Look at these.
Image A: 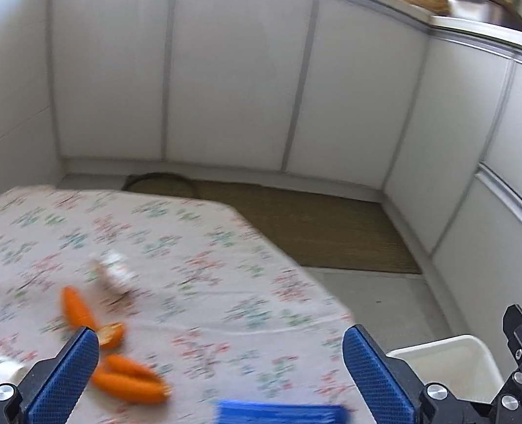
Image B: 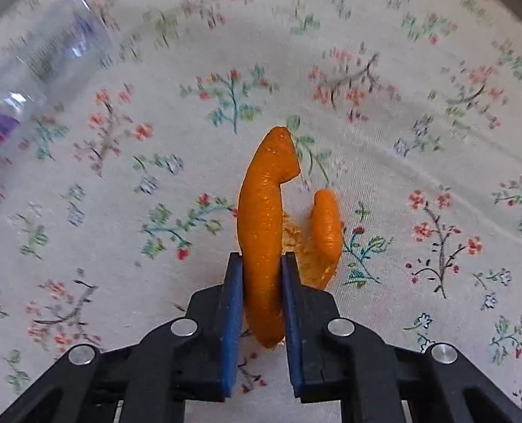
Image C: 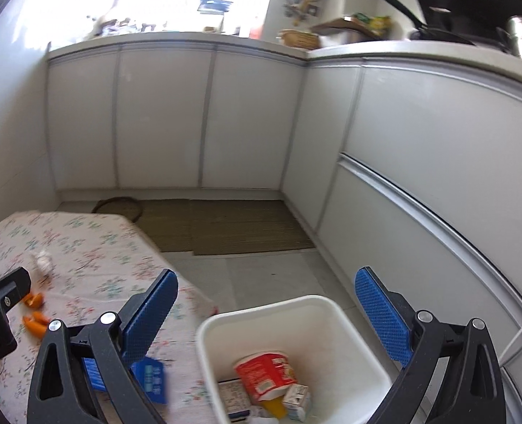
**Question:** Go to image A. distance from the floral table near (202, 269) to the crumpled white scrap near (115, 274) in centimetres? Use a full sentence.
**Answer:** The actual distance between the floral table near (202, 269) and the crumpled white scrap near (115, 274) is close to 11.0 centimeters.

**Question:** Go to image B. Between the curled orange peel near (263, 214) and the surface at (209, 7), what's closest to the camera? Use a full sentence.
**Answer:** Of the surface at (209, 7) and the curled orange peel near (263, 214), the one nearer the lens is the curled orange peel near (263, 214).

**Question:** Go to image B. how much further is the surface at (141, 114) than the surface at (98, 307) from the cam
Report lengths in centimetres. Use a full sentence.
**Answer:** From the camera, the surface at (141, 114) is more distant than the surface at (98, 307) by 3.4 centimeters.

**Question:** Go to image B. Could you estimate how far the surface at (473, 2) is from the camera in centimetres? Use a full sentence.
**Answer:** From where the picture was taken, the surface at (473, 2) is about 22.6 centimeters away.

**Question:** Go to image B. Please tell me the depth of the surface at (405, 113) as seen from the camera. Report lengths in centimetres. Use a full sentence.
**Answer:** The camera sees the surface at (405, 113) at a depth of 19.3 centimeters.

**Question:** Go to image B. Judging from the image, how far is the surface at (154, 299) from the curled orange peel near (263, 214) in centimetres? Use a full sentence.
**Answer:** The segment joining the surface at (154, 299) and the curled orange peel near (263, 214) has a length of 8.5 centimeters.

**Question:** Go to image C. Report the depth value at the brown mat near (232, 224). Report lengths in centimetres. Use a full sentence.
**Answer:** The range from the camera to the brown mat near (232, 224) is 95.8 centimeters.

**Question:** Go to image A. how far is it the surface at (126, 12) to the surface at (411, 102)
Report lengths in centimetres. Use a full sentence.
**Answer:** distance from the surface at (126, 12) to the surface at (411, 102) is roughly 95.5 centimeters

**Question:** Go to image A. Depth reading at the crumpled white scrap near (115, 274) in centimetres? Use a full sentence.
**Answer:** The camera sees the crumpled white scrap near (115, 274) at a depth of 29.1 centimeters.

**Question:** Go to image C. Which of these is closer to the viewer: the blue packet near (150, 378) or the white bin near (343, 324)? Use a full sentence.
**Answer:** For the blue packet near (150, 378) versus the white bin near (343, 324), closer to the camera is the blue packet.

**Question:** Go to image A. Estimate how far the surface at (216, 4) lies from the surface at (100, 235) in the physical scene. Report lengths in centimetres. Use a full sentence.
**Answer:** Taking depth into account, the surface at (100, 235) and the surface at (216, 4) are 72.9 centimeters apart.

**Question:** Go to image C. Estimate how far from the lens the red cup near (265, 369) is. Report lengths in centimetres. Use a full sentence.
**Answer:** The z-distance from the camera to the red cup near (265, 369) is 34.5 centimeters.

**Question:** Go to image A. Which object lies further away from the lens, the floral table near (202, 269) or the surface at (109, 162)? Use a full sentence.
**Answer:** In terms of distance to the camera, between the floral table near (202, 269) and the surface at (109, 162) the larger belongs to the surface at (109, 162).

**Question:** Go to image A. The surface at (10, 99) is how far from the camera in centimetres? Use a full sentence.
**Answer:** In camera coordinates, the surface at (10, 99) has a depth of 56.5 centimeters.

